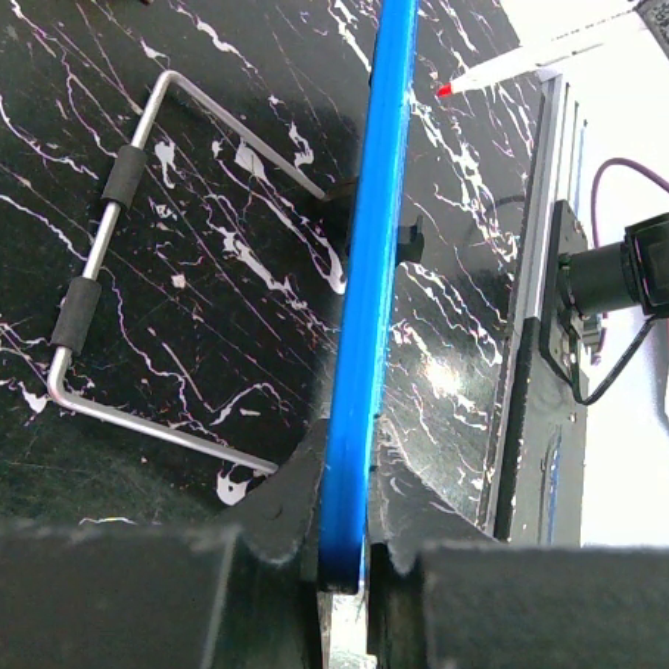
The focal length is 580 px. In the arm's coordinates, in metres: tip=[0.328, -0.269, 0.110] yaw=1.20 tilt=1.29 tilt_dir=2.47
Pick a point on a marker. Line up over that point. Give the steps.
Marker: pixel (535, 58)
Going straight down, the gripper lands at: (146, 461)
Gap right in the image ≈ 0.068 m
Gap up in the image ≈ 0.151 m
Image right, in the arm's axes = (cos(yaw), sin(yaw)) = (cos(1.20), sin(1.20)) = (0.362, 0.932)
Image up, in the arm's axes = (-sin(yaw), cos(yaw)) = (-0.932, 0.362)
Move = gap right × image right + gap up × image up = 0.068 × (0.362, 0.932) + 0.151 × (-0.932, 0.362) = (-0.116, 0.118) m
New position = tip + move = (0.328, -0.269) + (-0.116, 0.118) = (0.212, -0.151) m
Length of the move = √((-0.116)² + 0.118²) = 0.165 m
Lined up to begin with (within 0.02 m)? 0.165 ≥ 0.02, so no
